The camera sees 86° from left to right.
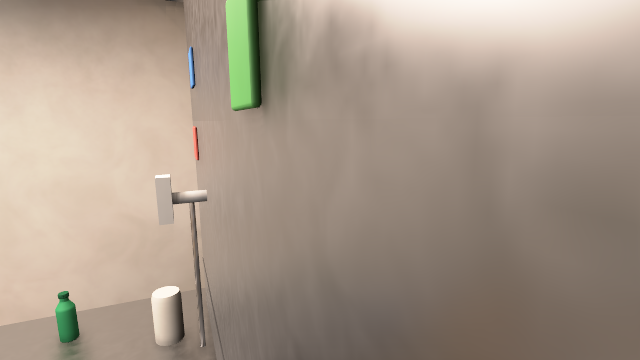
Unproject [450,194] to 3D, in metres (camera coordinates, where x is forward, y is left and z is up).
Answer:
(0.104, -0.039, -0.004)

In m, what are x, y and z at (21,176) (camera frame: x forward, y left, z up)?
(2.220, 1.919, 0.023)

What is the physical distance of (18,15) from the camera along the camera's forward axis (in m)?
2.09

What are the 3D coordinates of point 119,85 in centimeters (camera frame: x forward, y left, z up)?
(234.9, 136.4, 64.3)

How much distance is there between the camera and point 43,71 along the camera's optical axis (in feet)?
7.16

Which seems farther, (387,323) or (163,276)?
(163,276)

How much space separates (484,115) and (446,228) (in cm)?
3.6

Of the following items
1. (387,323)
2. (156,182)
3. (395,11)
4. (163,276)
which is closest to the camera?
(395,11)

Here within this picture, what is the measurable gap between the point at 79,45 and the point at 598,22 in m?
2.82

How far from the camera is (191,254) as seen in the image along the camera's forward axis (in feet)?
8.88

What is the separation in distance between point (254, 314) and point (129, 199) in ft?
7.90

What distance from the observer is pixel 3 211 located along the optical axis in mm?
2212

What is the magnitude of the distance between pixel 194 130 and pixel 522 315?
1.25 m

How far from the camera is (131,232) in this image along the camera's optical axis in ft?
8.26

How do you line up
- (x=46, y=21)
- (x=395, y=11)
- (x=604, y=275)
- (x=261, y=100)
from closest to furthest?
(x=604, y=275), (x=395, y=11), (x=261, y=100), (x=46, y=21)

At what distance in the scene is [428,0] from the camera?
0.349 feet

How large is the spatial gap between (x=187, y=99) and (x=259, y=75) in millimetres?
2462

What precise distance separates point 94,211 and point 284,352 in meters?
2.60

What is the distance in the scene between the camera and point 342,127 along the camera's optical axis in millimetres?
168

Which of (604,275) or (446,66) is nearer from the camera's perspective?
(604,275)

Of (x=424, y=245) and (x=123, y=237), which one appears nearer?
(x=424, y=245)

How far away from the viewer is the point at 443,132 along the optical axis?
105mm

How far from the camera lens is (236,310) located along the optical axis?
0.61 metres
